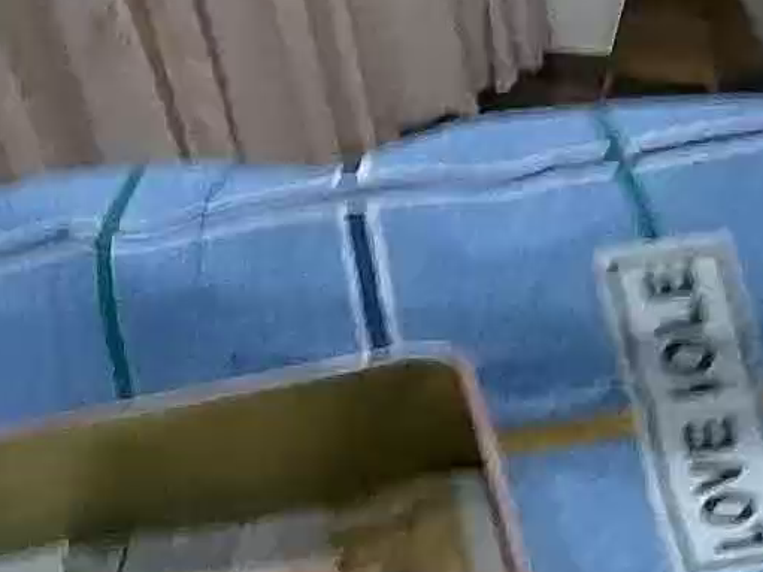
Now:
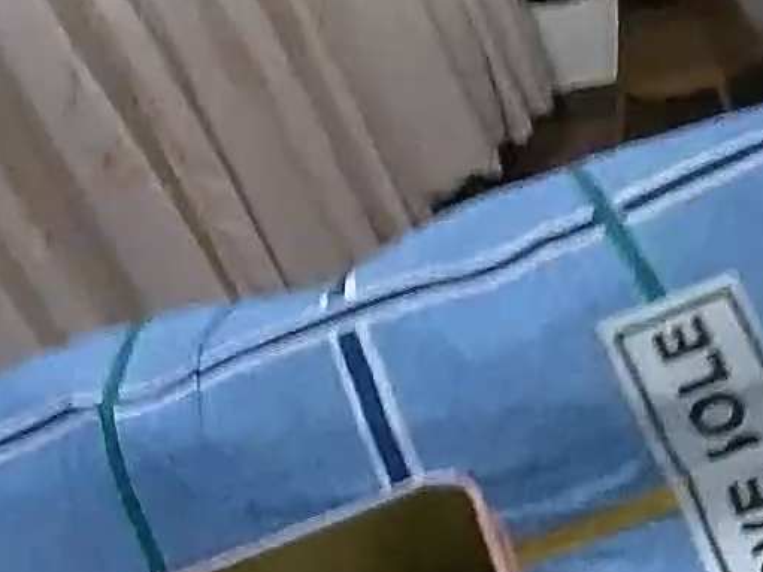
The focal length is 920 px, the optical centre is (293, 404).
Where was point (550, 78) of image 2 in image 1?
[545, 37]
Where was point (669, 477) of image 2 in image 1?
[632, 405]
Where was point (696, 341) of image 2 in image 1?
[681, 287]
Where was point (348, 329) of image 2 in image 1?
[356, 208]
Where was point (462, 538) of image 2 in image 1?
[441, 415]
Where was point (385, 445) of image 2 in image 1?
[373, 321]
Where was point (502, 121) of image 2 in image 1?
[489, 68]
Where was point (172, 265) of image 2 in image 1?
[140, 138]
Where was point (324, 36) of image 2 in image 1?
out of view
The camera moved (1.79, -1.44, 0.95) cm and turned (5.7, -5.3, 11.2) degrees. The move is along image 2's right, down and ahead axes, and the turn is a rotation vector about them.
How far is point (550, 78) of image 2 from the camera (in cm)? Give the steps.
Match in image 1: (545, 37)
Lens distortion: too large to triangulate
Estimated depth ≈ 230.8 cm
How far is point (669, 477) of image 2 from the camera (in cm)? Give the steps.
Match in image 1: (632, 405)
Lens distortion: too large to triangulate
Estimated depth ≈ 20.5 cm
